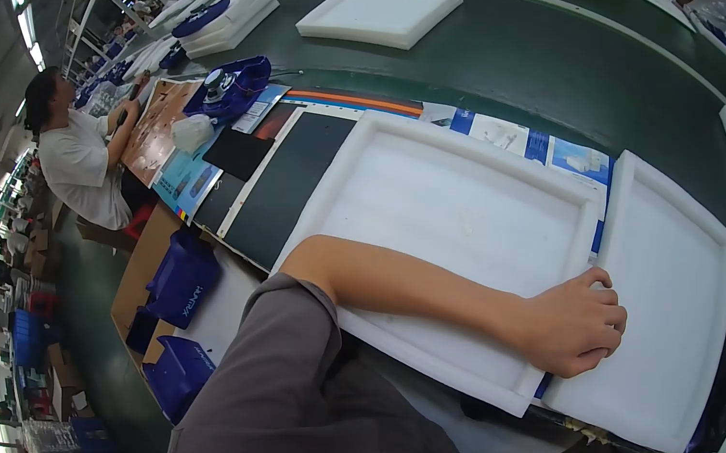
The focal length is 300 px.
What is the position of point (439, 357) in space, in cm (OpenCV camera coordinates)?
(8.2, 13.8, 28.4)

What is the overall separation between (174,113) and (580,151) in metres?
1.056

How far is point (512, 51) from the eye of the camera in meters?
0.474

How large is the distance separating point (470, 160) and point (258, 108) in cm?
46.3

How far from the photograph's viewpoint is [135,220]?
1391 mm

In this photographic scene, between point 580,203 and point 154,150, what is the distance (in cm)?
102.6

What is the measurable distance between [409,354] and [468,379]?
7.1 centimetres

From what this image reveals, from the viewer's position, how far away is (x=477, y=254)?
0.329 m

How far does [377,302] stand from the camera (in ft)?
0.956

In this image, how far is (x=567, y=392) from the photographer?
0.214 meters

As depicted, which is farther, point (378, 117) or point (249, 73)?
point (249, 73)

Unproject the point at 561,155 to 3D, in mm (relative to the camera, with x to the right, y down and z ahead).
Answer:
(293, -112, 356)

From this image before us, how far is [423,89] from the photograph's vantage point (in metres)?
0.472

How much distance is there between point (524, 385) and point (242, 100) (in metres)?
0.724

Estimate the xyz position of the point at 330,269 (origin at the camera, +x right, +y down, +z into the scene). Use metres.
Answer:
(-0.034, 0.044, 0.300)

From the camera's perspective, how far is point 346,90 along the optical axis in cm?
52.5

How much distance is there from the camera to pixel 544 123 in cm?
38.9

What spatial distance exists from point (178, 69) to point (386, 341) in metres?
1.461

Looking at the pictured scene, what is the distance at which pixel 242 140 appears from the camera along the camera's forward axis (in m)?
0.717
